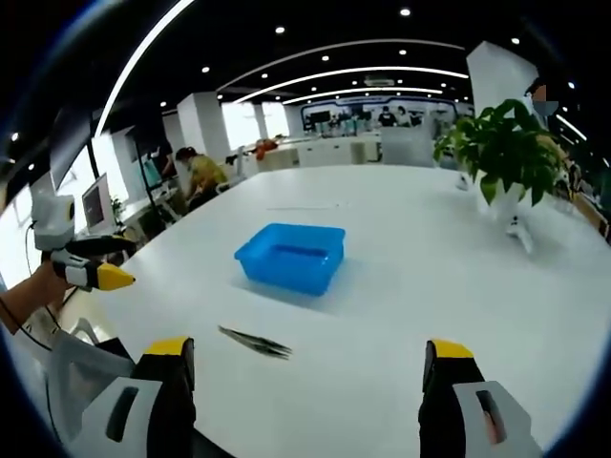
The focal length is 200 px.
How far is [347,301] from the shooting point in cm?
28.2

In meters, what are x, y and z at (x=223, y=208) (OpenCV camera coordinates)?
(-0.334, -0.139, 0.746)

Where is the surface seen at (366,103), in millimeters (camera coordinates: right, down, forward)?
(1524, -3685, 4237)

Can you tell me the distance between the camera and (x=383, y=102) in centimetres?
404.9

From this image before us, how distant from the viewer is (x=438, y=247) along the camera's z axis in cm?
34.2

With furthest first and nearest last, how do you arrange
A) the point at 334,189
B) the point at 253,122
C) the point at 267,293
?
the point at 253,122
the point at 334,189
the point at 267,293

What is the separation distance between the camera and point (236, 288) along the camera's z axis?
1.115ft

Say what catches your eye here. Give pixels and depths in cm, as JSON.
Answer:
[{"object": "table", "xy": [410, 277], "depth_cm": 29.6}, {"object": "blue container", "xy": [285, 269], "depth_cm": 31.4}]

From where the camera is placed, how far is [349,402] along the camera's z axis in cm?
15.9

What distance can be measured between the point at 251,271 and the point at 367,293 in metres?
0.198

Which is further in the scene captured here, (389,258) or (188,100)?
(188,100)

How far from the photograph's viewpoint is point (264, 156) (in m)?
2.864

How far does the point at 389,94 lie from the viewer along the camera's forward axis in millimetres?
4069

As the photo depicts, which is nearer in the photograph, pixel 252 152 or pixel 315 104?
pixel 252 152

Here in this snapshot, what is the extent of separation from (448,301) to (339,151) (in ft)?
8.545

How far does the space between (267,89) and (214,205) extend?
187.31 inches

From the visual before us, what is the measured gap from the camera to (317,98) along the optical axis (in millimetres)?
4768

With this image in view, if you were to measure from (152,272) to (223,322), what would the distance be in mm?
340
